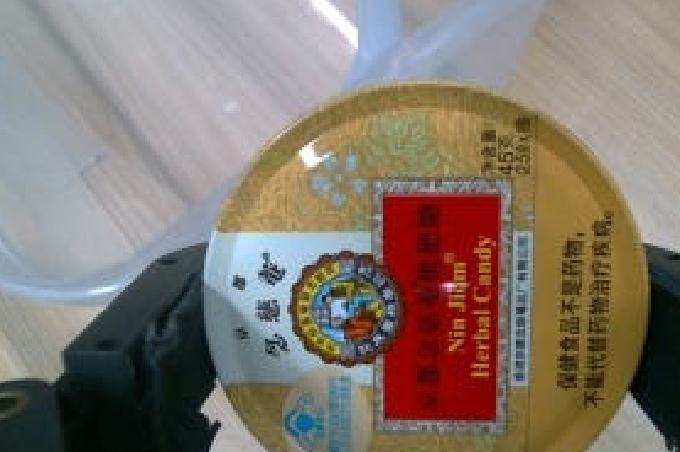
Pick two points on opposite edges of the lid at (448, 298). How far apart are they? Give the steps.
True span ≈ 6.6 cm
Edge pixels: (207, 298), (646, 298)
Span in pixels = 646 − 207 = 439 px
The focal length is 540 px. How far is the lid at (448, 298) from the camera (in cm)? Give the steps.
Depth = focal length × true span ÷ span in pixels = 540 × 6.6 ÷ 439 = 8.1 cm
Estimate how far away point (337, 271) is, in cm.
8.0
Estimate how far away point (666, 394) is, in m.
0.080
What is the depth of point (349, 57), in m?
0.233
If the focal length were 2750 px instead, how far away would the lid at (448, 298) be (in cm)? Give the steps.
Depth = focal length × true span ÷ span in pixels = 2750 × 6.6 ÷ 439 = 41.3 cm
